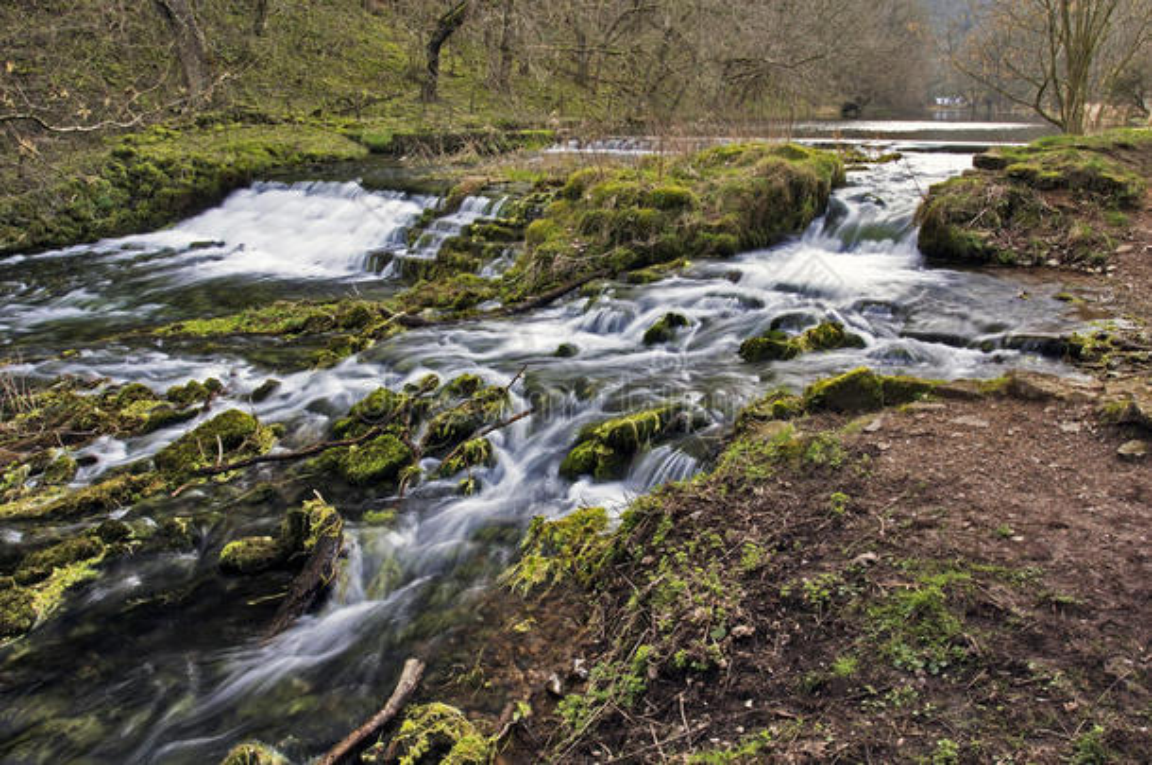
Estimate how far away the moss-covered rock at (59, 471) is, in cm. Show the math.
Edges: (45, 468), (79, 468)
Real size ≈ 27.4 cm
Apparent size = 79 − 45 = 34 px
Focal length ≈ 680 px
Distance = focal length × real size ÷ apparent size = 680 × 27.4 ÷ 34 = 548.0 cm
